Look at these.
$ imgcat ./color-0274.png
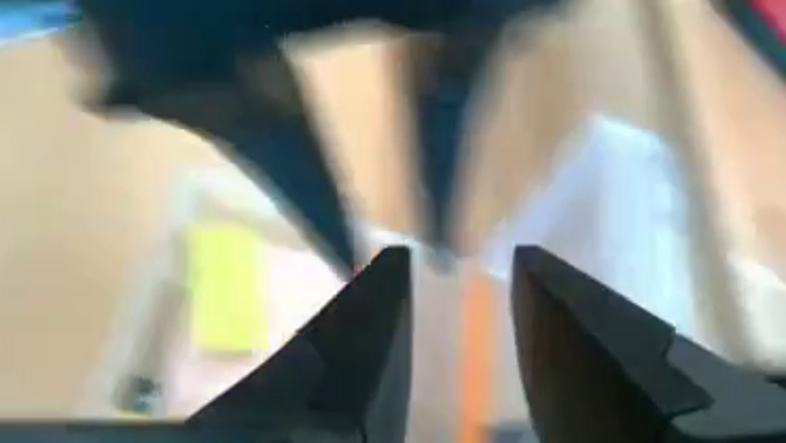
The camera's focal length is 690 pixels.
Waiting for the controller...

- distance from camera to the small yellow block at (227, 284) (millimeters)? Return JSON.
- {"answer_mm": 263}
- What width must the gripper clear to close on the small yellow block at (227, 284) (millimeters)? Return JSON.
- {"answer_mm": 31}
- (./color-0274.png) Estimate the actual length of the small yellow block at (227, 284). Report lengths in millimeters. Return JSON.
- {"answer_mm": 51}
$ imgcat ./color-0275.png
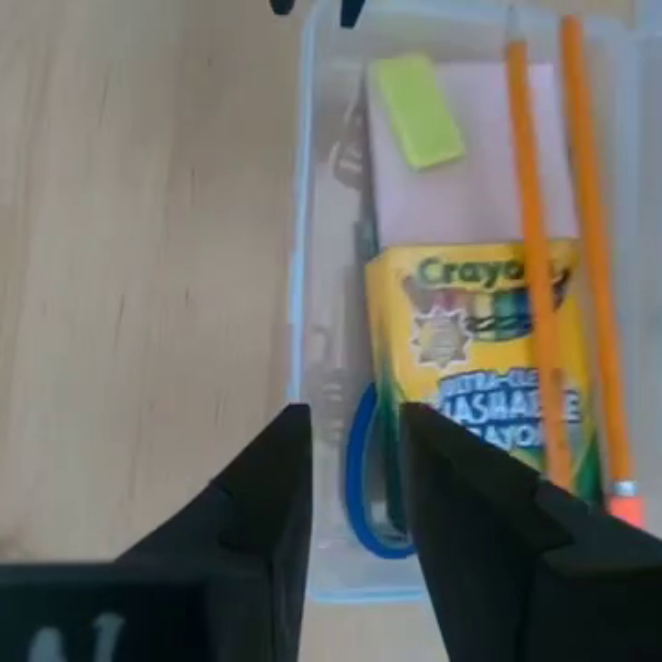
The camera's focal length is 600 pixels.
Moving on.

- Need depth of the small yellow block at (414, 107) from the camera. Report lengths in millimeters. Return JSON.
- {"answer_mm": 233}
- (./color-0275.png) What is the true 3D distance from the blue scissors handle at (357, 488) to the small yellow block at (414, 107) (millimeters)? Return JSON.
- {"answer_mm": 149}
